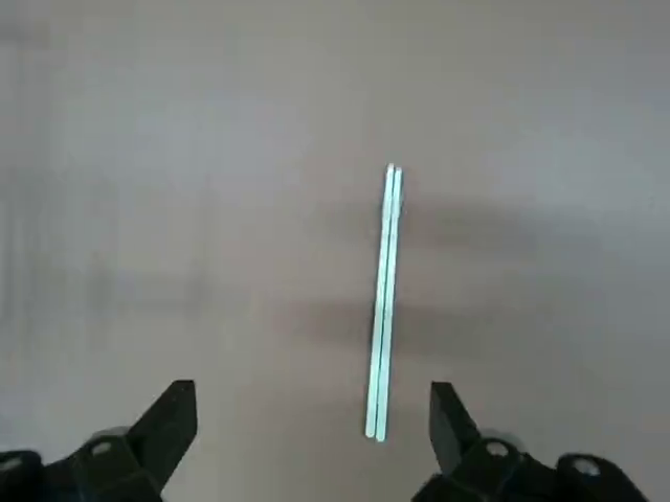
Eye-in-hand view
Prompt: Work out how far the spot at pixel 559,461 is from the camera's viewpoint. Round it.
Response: around 10 centimeters

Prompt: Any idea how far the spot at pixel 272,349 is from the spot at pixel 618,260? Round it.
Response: around 28 centimeters

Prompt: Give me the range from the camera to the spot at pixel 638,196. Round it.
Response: around 31 centimeters

